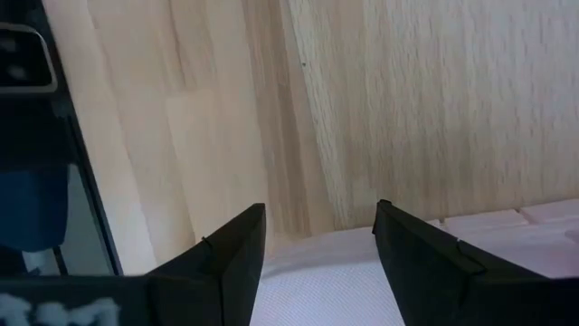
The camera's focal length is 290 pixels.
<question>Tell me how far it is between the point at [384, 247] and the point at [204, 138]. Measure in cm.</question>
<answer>Approx. 12.4 cm.</answer>
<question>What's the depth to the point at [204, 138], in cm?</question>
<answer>Approx. 17.6 cm.</answer>
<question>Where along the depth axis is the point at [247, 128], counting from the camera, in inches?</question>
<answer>Approx. 6.4 in.</answer>
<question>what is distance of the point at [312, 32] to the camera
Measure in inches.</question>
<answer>Approx. 5.5 in.</answer>
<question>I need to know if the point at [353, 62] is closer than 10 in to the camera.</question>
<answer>Yes.</answer>
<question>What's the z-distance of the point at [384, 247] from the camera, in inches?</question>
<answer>Approx. 3.7 in.</answer>
